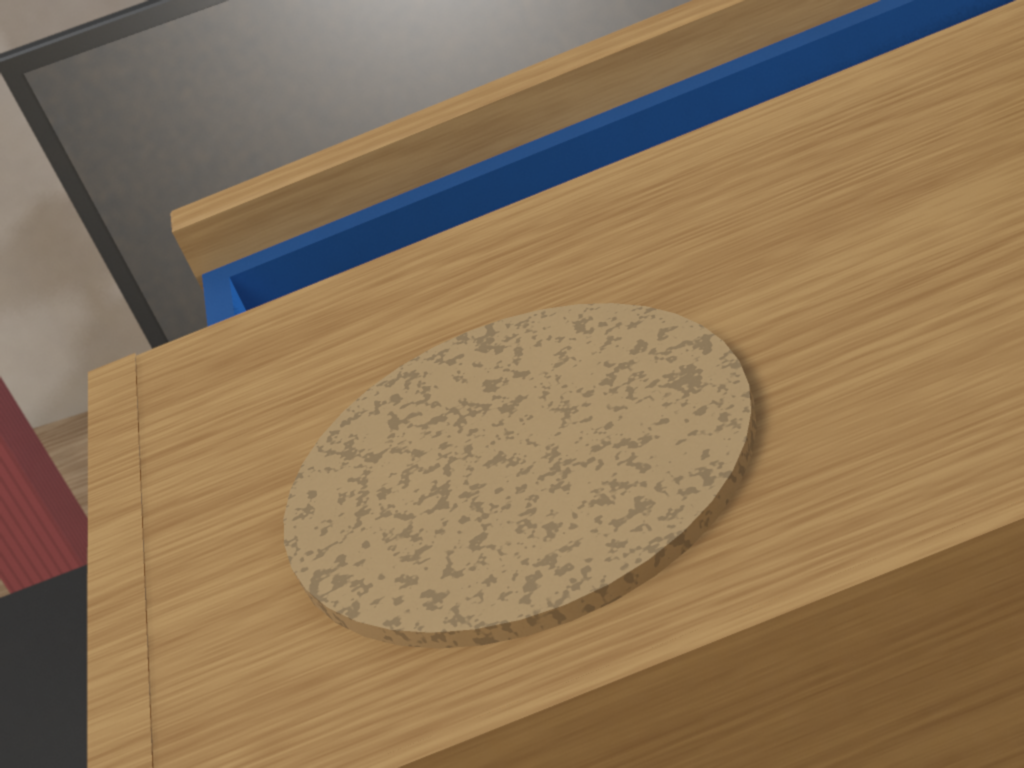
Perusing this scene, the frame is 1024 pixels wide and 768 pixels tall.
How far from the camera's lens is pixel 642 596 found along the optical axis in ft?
1.016

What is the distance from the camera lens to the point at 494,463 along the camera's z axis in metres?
0.346

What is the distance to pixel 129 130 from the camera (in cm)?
78.3

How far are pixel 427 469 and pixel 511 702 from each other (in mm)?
65

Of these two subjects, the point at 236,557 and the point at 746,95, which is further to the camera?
the point at 746,95

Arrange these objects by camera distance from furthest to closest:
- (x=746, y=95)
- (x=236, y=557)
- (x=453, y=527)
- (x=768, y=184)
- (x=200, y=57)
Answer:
(x=200, y=57), (x=746, y=95), (x=768, y=184), (x=236, y=557), (x=453, y=527)

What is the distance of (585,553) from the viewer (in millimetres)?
317

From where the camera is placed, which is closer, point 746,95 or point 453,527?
point 453,527

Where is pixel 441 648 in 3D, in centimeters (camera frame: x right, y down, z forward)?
(-1.2, 4.6, 31.6)

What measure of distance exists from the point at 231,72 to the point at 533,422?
0.458 m

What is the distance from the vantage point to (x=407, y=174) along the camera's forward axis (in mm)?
521

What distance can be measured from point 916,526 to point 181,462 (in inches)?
6.48

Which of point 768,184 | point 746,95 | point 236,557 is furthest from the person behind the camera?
point 746,95

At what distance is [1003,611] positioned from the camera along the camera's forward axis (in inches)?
12.00

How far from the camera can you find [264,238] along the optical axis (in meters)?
0.523

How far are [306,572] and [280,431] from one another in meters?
0.056

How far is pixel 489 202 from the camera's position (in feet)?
1.712

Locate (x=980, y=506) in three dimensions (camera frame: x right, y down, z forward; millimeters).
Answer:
(78, 20, 300)

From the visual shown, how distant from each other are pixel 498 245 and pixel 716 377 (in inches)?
3.57

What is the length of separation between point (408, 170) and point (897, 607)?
0.259 m

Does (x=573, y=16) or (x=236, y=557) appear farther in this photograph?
(x=573, y=16)

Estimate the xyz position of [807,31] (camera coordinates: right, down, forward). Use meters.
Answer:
(0.085, -0.101, 0.521)

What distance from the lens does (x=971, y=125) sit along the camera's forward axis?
393 millimetres
